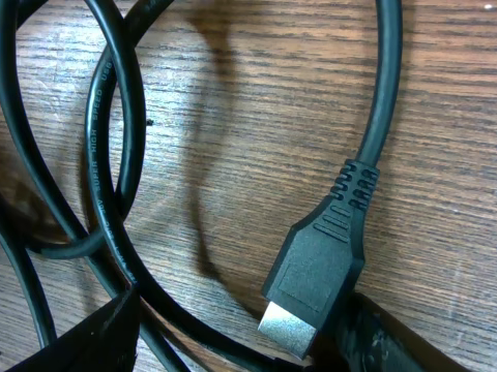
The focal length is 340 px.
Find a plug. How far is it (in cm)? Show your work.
Location: (320, 261)
Edges: (281, 344), (367, 165)
Apparent size = sqrt((367 - 281)^2 + (344 - 165)^2) = 199 px
Physical size: about 5.3 cm
Depth = focal length * physical size / apparent size = 340 * 5.3 / 199 = 9.1 cm
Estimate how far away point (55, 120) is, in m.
0.121
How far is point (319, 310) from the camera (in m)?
0.086
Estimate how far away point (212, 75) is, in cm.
10.2
